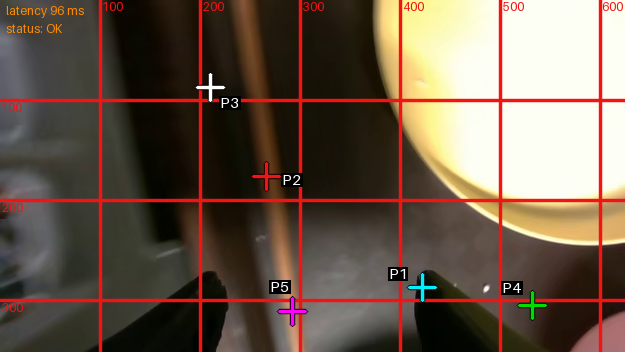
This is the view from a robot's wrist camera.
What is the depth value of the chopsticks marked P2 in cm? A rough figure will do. 14
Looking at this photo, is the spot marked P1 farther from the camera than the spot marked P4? no
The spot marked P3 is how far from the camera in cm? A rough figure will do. 14
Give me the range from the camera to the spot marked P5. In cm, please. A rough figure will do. 15
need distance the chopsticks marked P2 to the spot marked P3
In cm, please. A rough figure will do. 5
